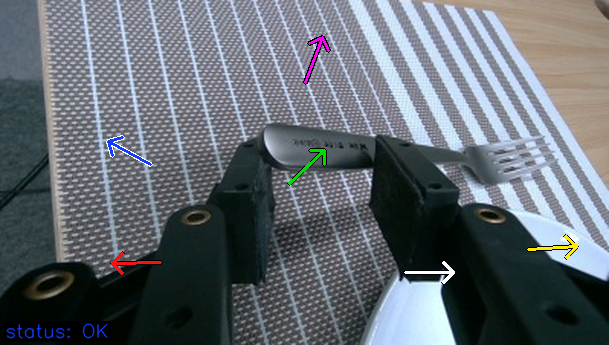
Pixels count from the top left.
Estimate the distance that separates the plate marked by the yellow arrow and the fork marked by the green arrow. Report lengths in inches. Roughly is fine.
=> 6in
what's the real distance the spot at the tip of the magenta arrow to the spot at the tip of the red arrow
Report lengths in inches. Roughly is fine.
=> 6in
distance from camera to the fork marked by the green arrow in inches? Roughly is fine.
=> 4in
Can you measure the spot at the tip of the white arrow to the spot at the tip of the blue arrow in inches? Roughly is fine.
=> 5in
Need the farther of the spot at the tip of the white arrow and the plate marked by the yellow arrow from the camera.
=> the plate marked by the yellow arrow
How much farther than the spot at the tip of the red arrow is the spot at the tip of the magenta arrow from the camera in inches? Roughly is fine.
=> 3in
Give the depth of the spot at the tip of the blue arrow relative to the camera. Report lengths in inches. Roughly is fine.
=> 5in
